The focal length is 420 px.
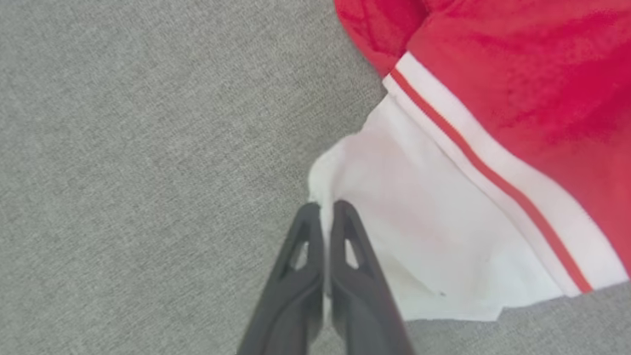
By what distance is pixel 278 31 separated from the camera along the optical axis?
0.631 feet

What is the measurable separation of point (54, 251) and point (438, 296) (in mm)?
177

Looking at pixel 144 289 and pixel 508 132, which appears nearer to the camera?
pixel 508 132

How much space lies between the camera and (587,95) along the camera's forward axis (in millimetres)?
148

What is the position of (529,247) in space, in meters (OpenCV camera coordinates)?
(0.075, 0.024, 0.140)

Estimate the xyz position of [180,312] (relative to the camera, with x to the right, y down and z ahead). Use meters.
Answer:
(-0.061, 0.061, 0.190)

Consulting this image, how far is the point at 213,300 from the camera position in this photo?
0.188 m

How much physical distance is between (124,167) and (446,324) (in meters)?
0.162

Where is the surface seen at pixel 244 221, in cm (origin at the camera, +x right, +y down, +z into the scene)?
(-3.2, 2.0, 18.8)

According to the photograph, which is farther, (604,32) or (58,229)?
(58,229)

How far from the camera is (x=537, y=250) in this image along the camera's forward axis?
139mm

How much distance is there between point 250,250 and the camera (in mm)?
187

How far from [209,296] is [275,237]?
4.0cm

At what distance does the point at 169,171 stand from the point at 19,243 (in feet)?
0.278

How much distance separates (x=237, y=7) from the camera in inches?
7.75

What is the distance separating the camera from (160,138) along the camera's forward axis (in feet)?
0.647

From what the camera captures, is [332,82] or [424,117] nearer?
[424,117]

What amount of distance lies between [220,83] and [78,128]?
0.073m

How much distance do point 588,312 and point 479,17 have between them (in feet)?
0.437

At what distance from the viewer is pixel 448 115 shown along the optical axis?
15.9 cm

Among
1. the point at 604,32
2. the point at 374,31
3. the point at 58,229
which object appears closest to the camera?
the point at 604,32

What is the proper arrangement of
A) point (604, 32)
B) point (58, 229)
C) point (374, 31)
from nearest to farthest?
point (604, 32)
point (374, 31)
point (58, 229)

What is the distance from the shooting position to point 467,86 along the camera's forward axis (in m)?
0.157
